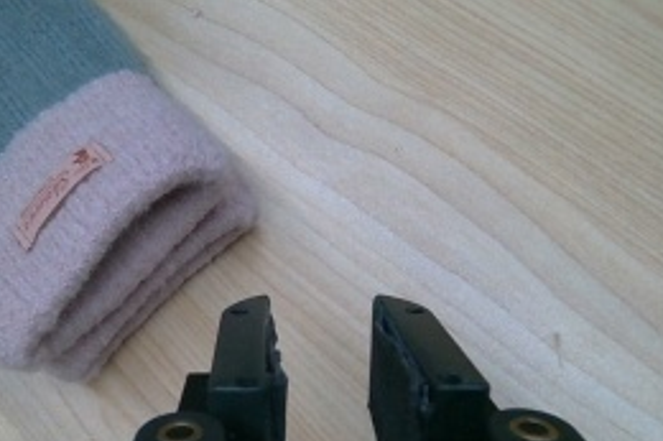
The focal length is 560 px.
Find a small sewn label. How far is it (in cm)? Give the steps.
Pixel: (90, 156)
Edges: (16, 238), (100, 146)
Apparent span = √((100 - 16)² + (238 - 146)²) = 125 px
Real span ≈ 3.2 cm
Depth = focal length × real span / apparent span = 560 × 3.2 / 125 = 14.3 cm
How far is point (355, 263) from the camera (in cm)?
16.9
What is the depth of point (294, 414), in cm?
15.6
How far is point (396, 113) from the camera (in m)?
0.184
